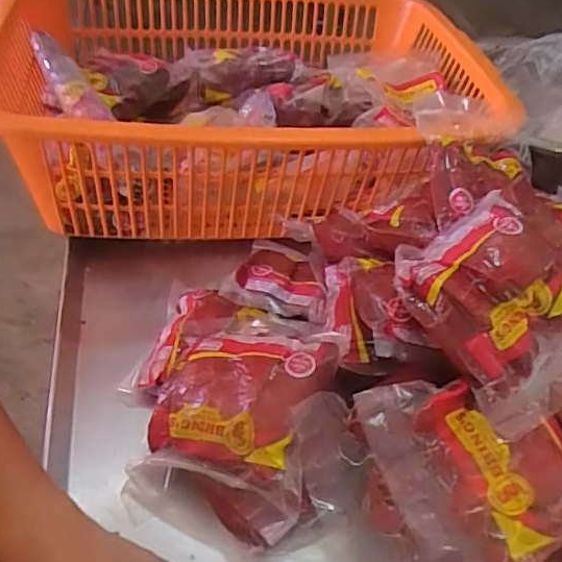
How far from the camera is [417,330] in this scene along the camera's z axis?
1.467 feet

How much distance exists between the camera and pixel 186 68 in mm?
728

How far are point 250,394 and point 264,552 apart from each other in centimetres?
11.6

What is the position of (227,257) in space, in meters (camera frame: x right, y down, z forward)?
(-0.057, -0.026, 0.642)

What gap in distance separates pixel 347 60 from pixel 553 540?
550mm

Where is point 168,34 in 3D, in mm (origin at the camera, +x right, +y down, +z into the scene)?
(-144, -314, 767)

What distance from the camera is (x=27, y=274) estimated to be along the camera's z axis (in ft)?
5.704

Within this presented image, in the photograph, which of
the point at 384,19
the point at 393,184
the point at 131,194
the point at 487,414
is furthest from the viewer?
the point at 384,19

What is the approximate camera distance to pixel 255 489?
1.332 feet

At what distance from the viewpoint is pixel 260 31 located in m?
0.806

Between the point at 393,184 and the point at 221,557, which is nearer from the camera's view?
the point at 221,557

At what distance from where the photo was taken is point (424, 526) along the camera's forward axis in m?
0.381

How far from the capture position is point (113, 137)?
49.8 cm

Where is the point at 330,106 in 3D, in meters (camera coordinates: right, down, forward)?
(0.057, -0.202, 0.698)

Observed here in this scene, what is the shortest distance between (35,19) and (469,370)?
0.586 meters

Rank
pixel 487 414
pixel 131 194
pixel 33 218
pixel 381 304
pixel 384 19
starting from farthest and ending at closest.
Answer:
pixel 33 218
pixel 384 19
pixel 131 194
pixel 381 304
pixel 487 414

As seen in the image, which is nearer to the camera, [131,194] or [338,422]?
[338,422]

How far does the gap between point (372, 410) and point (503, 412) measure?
0.087 m

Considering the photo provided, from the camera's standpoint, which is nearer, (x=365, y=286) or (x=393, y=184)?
(x=365, y=286)

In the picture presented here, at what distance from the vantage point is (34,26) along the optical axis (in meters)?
0.665

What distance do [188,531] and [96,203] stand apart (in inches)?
12.43

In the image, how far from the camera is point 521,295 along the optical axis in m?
0.432

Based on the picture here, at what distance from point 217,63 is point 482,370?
1.571 feet
